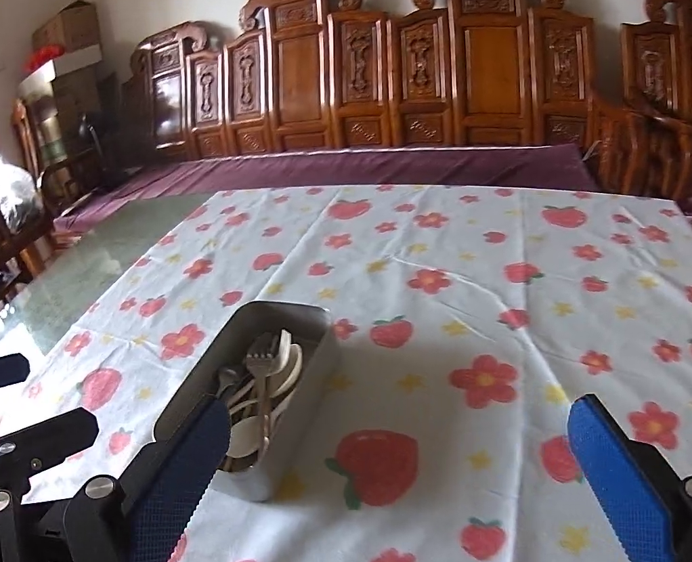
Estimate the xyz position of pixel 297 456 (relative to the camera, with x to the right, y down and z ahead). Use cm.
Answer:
(-4.7, 15.9, 35.5)

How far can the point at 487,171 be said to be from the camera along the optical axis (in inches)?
42.53

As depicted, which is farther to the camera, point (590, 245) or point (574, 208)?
point (574, 208)

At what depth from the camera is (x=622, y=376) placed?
1.141 ft

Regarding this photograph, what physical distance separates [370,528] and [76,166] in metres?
1.975

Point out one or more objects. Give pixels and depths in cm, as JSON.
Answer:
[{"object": "tray", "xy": [307, 376], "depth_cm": 37.1}]

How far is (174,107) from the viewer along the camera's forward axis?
1.691 meters

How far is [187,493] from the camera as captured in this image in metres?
0.085

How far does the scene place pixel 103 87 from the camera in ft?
5.831

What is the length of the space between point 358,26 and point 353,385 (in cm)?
132.1

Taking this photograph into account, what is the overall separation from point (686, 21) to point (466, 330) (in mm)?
1372

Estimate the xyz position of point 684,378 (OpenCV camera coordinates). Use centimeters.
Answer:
(34.9, 10.3, 32.0)

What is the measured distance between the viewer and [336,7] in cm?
127.7

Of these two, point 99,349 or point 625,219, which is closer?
point 99,349

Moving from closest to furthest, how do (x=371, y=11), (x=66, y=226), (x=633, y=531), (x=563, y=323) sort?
1. (x=633, y=531)
2. (x=563, y=323)
3. (x=371, y=11)
4. (x=66, y=226)

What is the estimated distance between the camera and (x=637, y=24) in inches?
36.72

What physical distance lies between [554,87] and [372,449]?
49.82 inches

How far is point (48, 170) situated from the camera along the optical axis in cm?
145.8
